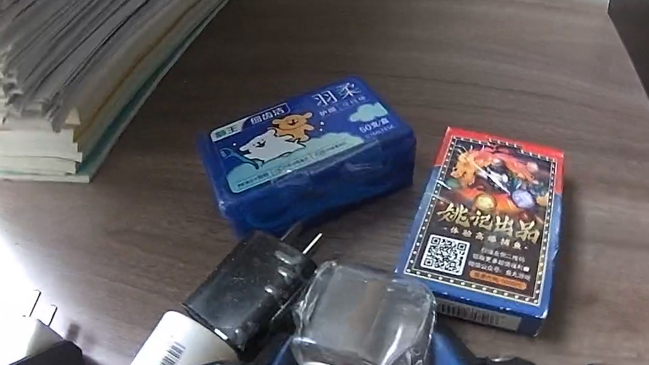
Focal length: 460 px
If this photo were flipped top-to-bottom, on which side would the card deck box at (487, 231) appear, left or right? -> Right.
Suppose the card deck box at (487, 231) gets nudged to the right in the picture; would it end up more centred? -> No.
